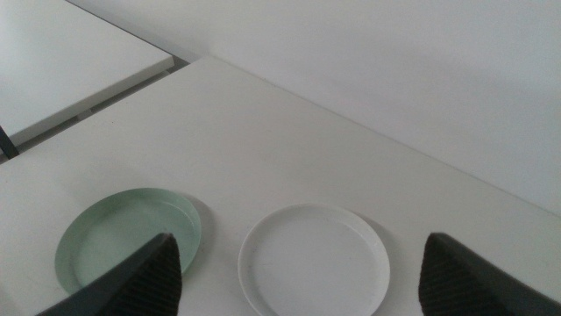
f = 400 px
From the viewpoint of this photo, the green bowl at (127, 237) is 0.556 meters away.
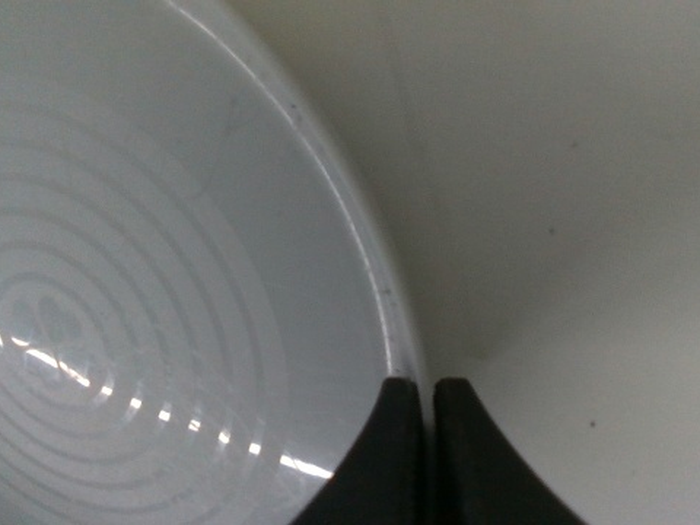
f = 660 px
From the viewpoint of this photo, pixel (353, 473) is 0.085 meters away.
